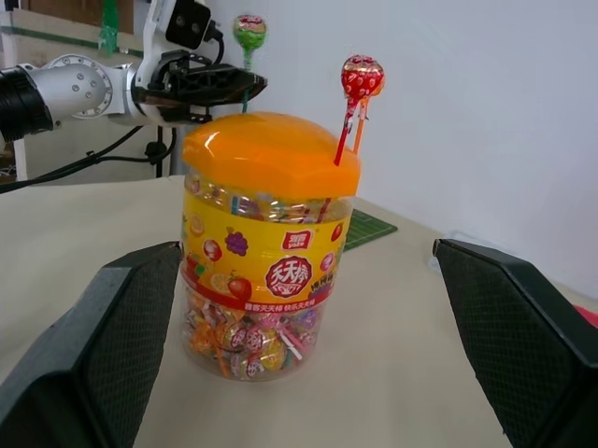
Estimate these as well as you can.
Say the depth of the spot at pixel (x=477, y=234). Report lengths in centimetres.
69.9
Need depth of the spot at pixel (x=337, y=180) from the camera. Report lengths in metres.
0.273
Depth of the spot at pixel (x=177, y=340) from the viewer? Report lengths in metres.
0.357
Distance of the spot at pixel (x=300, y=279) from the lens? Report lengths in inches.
11.1
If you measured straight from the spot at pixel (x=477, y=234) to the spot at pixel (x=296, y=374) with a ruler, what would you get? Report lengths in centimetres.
51.9
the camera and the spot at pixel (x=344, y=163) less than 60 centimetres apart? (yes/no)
yes
